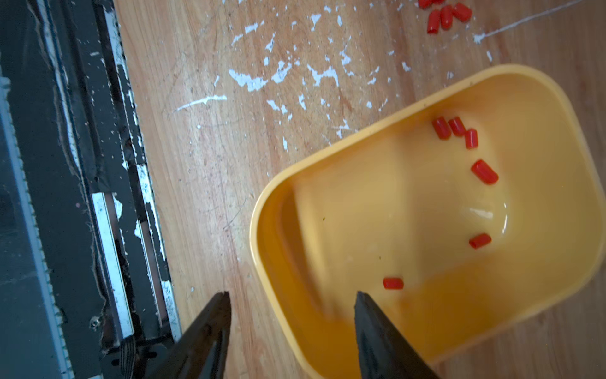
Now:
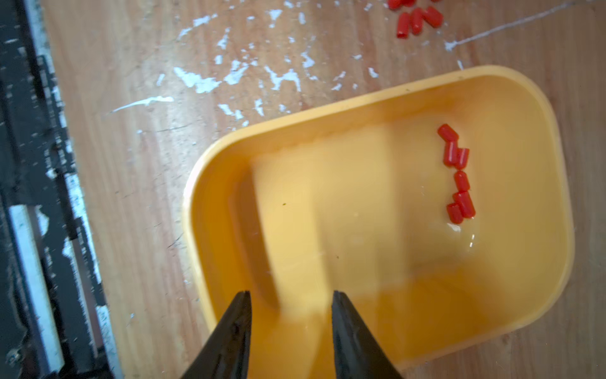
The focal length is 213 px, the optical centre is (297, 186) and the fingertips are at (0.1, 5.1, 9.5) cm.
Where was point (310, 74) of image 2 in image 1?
[348, 70]
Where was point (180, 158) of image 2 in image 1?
[233, 149]
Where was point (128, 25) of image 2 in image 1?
[190, 35]
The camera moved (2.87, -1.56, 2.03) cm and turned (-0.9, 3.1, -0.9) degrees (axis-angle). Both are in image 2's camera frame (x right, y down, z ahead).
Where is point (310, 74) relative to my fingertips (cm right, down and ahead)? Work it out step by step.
Same point in image 1: (348, 70)
Lens distortion: small
Corrected for the turn = (348, 70) rotated by (0.9, -3.1, 0.9) degrees = (338, 68)
Disparity in x = 338 - 310 = 28 px
Pixels from centre = 338 - 297 = 41 px
Depth = (focal length × move right - pixels from centre × move ahead) / disparity = (213 × 2.87 - 41 × 2.03) / 28 = (611.31 - 83.23) / 28 = 528.08 / 28 = 18.9 cm
Right of the camera ≈ 1.2 cm
Down from the camera ≈ -9.3 cm
Offset = (right, down, depth) - fingertips = (1.2, -9.3, 18.9) - (0.1, 5.1, 9.5) = (1.1, -14.4, 9.4) cm
If I closed now, would that point be between the fingertips? no
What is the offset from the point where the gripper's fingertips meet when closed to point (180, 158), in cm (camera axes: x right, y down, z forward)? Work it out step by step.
Same point in image 1: (233, 149)
Lens distortion: small
Corrected for the turn = (233, 149) rotated by (0.9, -3.1, 0.9) degrees = (221, 144)
Disparity in x = 221 - 180 = 41 px
Pixels from centre = 221 - 297 = -76 px
Depth = (focal length × move right - pixels from centre × move ahead) / disparity = (213 × 2.87 - (-76) × 2.03) / 41 = (611.31 - (-154.28)) / 41 = 765.59 / 41 = 18.7 cm
Right of the camera ≈ -10.3 cm
Down from the camera ≈ -2.3 cm
Offset = (right, down, depth) - fingertips = (-10.3, -2.3, 18.7) - (0.1, 5.1, 9.5) = (-10.4, -7.4, 9.2) cm
If I closed now, would that point be between the fingertips? no
